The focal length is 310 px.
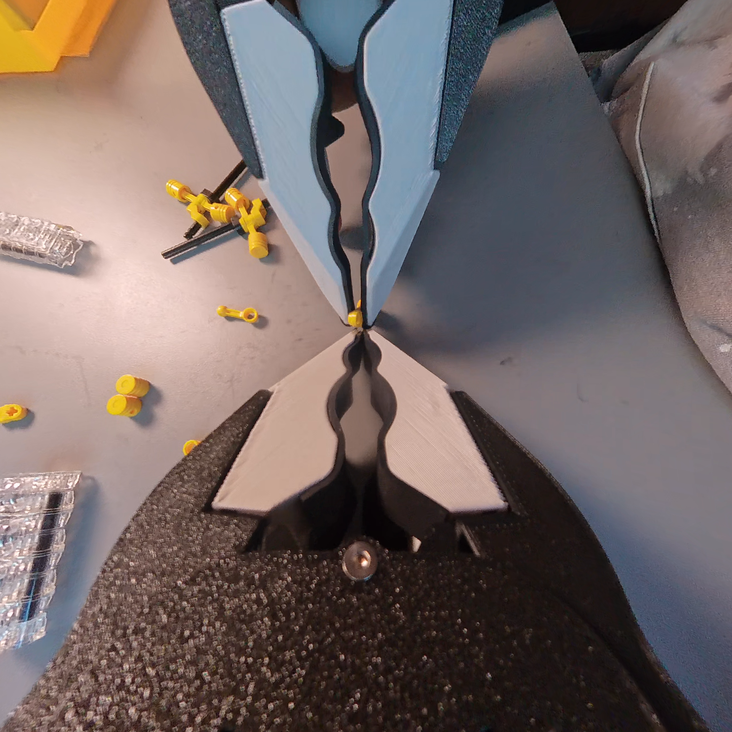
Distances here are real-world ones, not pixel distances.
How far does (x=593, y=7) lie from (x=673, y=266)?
27.3 cm

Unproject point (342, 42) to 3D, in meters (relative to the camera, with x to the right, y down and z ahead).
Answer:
(-0.008, -0.110, 0.105)

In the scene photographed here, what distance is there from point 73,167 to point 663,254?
34.9 cm

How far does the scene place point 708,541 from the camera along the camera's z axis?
11.9cm

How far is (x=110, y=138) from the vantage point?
20.8 centimetres

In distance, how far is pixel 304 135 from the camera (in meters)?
0.098

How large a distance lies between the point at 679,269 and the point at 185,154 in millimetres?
278

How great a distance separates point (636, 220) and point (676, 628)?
17.9 centimetres

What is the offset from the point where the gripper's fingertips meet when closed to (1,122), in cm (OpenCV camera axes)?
(-26.3, -16.2, 6.9)

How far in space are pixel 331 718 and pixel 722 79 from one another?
0.245 meters

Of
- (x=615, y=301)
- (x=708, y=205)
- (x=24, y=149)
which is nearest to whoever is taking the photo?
(x=708, y=205)

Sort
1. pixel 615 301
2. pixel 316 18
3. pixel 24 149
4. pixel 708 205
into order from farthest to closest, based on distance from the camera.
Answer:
pixel 24 149 > pixel 615 301 > pixel 708 205 > pixel 316 18

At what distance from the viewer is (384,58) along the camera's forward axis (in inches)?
3.50

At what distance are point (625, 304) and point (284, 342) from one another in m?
0.167

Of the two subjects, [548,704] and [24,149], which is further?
[24,149]

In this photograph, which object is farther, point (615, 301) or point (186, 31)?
point (615, 301)

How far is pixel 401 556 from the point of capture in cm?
5.3

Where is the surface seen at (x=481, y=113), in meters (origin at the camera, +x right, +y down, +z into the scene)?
(0.070, -0.152, 0.185)

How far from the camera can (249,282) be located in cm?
16.9

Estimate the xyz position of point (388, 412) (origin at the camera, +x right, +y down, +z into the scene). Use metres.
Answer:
(0.008, 0.016, 0.104)

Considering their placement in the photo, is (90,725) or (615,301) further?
(615,301)

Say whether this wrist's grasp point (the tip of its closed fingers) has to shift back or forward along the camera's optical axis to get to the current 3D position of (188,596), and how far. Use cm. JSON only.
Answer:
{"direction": "back", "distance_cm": 10.5}

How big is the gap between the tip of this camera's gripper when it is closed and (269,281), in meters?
0.064

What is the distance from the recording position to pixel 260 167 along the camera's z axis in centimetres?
10.4

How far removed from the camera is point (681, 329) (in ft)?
0.463

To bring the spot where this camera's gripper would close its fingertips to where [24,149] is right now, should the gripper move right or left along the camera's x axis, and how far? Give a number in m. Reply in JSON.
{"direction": "left", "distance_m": 0.237}

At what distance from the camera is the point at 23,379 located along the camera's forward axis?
0.540 ft
